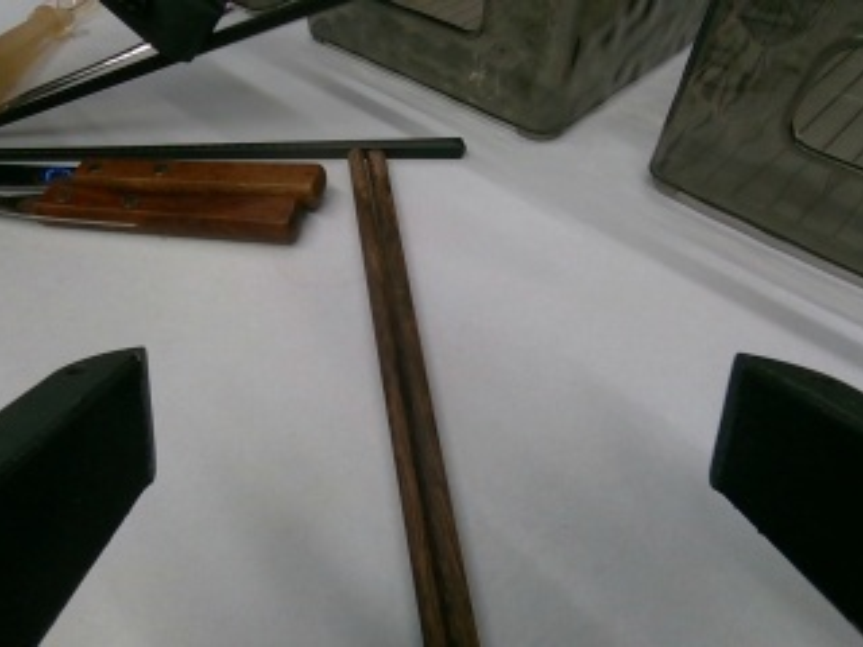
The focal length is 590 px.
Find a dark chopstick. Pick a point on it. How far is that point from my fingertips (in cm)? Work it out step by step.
Where the fingertips would meet: pixel (417, 357), depth: about 11.2 cm
Dark chopstick: pixel (422, 478), depth: about 14.2 cm
Ahead = object depth - fingertip depth = 14.2 - 11.2 = 3.0 cm
Right of the fingertips: about 0.3 cm
Down from the fingertips: about 3.1 cm
Total distance = sqrt(ahead^2 + right^2 + down^2) = sqrt(3.0^2 + 0.3^2 + 3.1^2) = 4.3 cm
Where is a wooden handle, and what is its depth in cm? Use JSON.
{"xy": [152, 176], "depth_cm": 21.3}
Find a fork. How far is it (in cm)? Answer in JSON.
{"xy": [101, 198], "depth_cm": 21.1}
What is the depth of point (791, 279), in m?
0.177
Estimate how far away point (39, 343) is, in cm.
18.0
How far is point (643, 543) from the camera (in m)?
0.131
